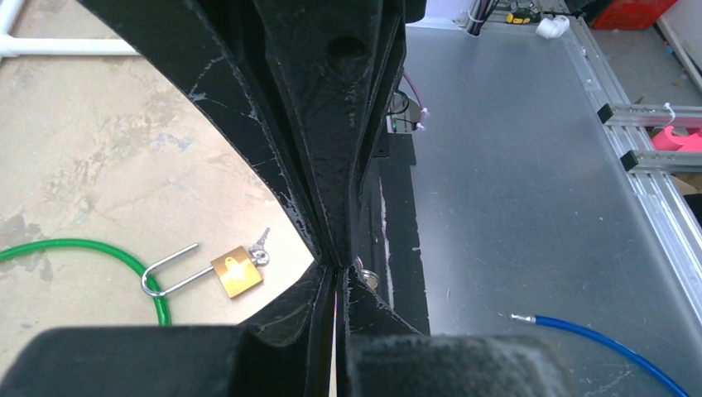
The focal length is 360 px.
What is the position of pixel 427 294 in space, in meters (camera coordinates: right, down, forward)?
(0.095, 0.125, 0.477)

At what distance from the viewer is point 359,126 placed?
76 millimetres

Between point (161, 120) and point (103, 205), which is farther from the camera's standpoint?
point (161, 120)

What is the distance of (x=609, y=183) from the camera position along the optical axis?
0.613 metres

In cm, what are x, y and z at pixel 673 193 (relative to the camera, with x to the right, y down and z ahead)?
(55.7, -1.5, 61.9)

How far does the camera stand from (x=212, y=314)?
17.31 inches

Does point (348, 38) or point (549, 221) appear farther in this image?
point (549, 221)

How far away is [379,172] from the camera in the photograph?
56.6 cm

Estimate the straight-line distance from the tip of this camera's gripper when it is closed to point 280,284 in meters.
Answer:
0.344

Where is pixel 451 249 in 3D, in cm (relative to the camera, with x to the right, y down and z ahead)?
(13.7, 6.9, 51.4)

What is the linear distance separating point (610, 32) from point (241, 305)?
289.9 centimetres

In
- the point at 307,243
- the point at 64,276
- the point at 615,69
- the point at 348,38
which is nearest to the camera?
the point at 348,38

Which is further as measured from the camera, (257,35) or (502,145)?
(502,145)

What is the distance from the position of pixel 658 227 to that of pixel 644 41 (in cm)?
248.2

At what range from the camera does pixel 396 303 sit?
466mm

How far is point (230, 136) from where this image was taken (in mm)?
79

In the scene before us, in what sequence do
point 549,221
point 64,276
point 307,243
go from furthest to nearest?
1. point 549,221
2. point 64,276
3. point 307,243

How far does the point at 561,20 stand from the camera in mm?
789

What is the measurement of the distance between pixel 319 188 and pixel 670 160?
789 millimetres

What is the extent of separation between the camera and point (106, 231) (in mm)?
475

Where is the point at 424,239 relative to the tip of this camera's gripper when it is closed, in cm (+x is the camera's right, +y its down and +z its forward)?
(10.6, 3.1, 36.8)

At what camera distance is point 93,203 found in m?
0.493

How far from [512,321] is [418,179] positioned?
24.4 centimetres

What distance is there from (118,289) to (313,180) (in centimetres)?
46.9

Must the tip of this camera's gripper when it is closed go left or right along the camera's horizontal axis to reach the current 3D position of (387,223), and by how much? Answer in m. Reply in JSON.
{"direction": "right", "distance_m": 0.054}

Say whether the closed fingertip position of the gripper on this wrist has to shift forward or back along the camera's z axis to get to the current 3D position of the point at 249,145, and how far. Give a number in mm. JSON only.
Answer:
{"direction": "back", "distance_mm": 67}
